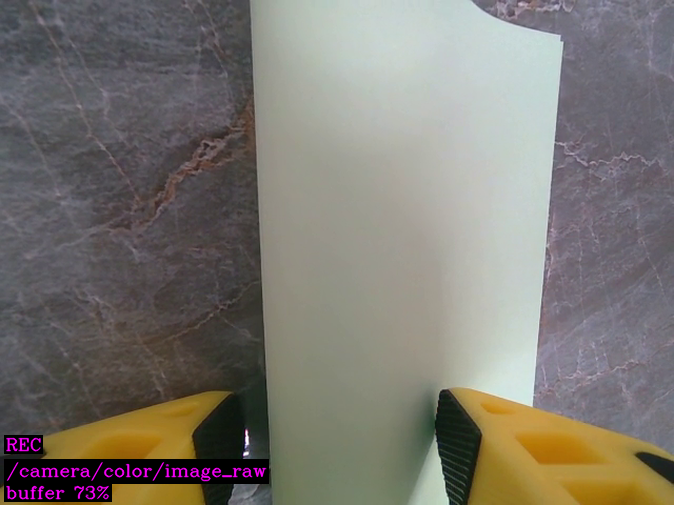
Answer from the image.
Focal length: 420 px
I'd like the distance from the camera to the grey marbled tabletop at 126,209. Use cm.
Approximately 7.8 centimeters
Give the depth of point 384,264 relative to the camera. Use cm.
Approximately 9.7 centimeters
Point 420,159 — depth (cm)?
Approximately 9.7 centimeters
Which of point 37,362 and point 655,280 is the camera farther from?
Point 655,280
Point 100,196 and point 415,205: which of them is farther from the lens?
Point 415,205
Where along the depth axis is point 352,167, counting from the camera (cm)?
Approximately 9.1 centimeters
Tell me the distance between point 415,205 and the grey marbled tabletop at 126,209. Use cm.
Approximately 6.2 centimeters
